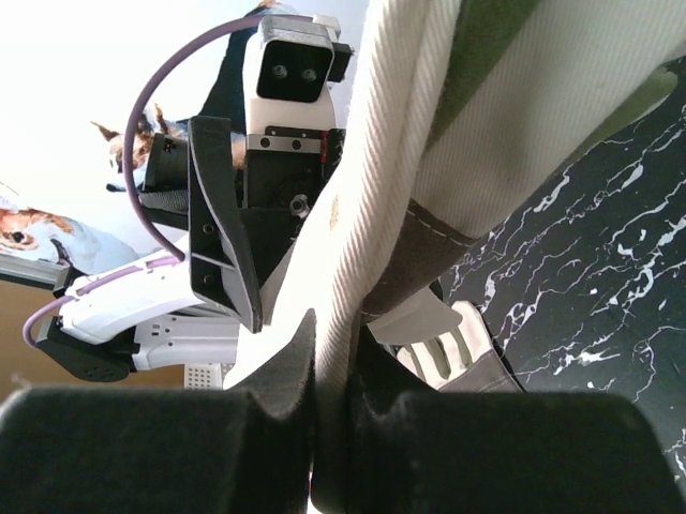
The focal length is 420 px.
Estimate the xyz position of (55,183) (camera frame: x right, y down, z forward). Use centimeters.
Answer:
(-46.7, -12.6, 67.2)

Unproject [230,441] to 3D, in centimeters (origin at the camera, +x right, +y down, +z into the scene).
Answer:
(-0.8, 1.3, 3.1)

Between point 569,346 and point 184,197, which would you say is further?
point 569,346

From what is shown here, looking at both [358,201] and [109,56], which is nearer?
[358,201]

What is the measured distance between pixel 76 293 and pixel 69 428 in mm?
486

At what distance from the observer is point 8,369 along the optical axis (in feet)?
2.443

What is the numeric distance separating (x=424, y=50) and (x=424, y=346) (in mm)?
507

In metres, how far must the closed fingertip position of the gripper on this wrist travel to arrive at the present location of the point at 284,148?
0.148

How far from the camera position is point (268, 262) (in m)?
0.263

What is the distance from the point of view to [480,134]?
10.5cm

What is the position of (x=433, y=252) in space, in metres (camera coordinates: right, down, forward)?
(0.026, -0.003, 0.120)

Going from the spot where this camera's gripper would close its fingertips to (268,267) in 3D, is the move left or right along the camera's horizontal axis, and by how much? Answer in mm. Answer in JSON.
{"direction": "left", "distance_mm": 44}

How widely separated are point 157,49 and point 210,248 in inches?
19.50

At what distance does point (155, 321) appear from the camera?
19.94 inches

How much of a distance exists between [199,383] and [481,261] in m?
0.823

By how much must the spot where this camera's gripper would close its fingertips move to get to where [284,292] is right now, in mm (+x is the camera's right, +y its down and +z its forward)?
(-22, -7, 22)

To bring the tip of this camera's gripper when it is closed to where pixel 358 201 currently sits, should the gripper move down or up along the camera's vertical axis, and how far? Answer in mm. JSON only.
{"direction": "up", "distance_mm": 31}

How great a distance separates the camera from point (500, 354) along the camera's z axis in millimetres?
479

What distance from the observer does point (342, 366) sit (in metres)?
0.091

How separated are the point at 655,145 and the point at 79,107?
735mm

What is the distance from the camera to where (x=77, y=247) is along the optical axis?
2.453 ft

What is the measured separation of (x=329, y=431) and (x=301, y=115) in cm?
22.0

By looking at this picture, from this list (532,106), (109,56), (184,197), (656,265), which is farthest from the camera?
(109,56)

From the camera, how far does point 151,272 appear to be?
414 mm

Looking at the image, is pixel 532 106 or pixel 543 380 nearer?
pixel 532 106

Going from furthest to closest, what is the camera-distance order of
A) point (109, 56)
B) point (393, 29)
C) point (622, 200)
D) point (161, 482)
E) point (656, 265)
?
1. point (109, 56)
2. point (622, 200)
3. point (656, 265)
4. point (393, 29)
5. point (161, 482)

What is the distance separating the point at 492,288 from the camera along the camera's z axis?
513 millimetres
